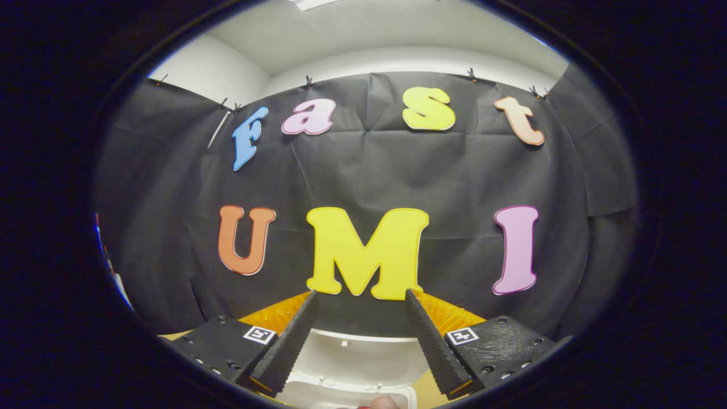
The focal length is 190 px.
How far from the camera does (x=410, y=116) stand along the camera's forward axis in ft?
1.731

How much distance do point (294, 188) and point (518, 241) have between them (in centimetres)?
72.3

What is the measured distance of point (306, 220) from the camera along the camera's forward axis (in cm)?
53.2

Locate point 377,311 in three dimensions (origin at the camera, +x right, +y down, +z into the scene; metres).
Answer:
(0.035, 0.334, 0.459)

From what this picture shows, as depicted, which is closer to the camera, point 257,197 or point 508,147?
point 508,147

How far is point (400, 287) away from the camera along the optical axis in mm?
454

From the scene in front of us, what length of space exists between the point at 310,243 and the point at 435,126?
58.4cm

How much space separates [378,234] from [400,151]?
0.952ft

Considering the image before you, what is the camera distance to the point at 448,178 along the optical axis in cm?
48.0

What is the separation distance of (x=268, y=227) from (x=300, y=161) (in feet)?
0.917

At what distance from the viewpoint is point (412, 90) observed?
540 mm

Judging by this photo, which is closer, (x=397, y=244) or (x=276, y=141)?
(x=397, y=244)

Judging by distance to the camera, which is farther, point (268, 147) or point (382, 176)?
point (268, 147)

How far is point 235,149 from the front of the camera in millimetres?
661

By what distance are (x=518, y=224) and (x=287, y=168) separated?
0.779m

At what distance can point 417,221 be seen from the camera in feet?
1.541

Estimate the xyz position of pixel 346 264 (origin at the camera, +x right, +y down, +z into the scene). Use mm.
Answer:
(-56, 168, 490)

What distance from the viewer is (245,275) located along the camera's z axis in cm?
53.6

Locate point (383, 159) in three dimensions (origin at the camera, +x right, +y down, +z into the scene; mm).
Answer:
(51, -179, 523)

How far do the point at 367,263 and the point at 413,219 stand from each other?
7.32 inches

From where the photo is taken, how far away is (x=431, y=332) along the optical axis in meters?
0.078
